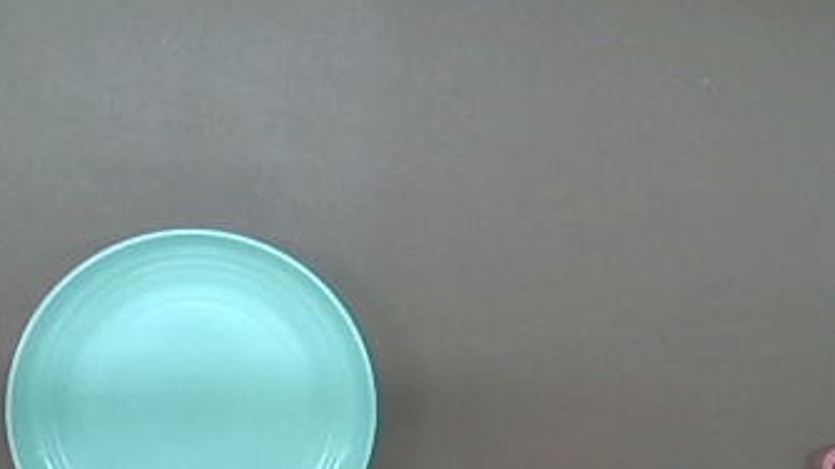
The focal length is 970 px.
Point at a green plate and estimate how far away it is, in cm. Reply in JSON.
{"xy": [193, 377], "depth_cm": 53.6}
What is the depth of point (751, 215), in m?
0.558
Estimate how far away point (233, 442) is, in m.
0.543
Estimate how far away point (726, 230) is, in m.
0.558
